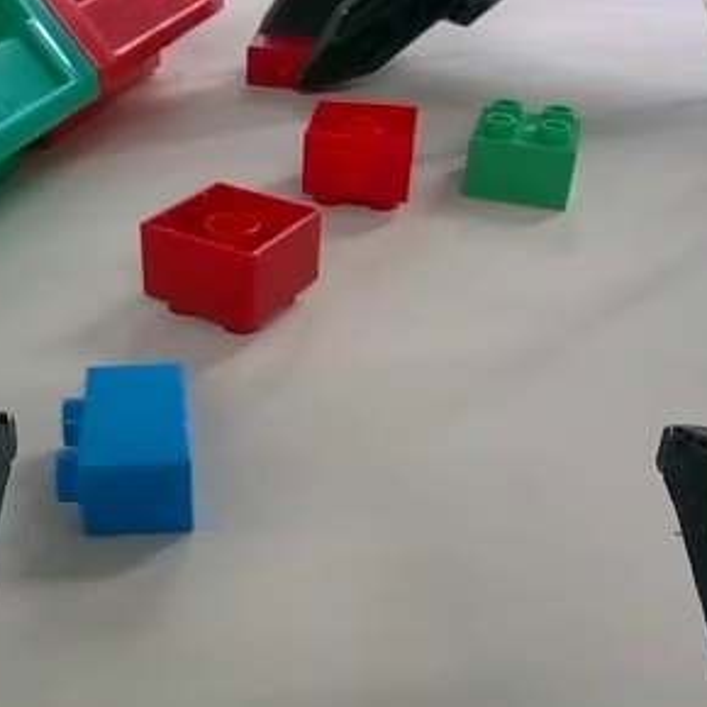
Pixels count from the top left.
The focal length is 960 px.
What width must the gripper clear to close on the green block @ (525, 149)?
3.1 cm.
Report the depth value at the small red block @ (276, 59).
38.3 cm.
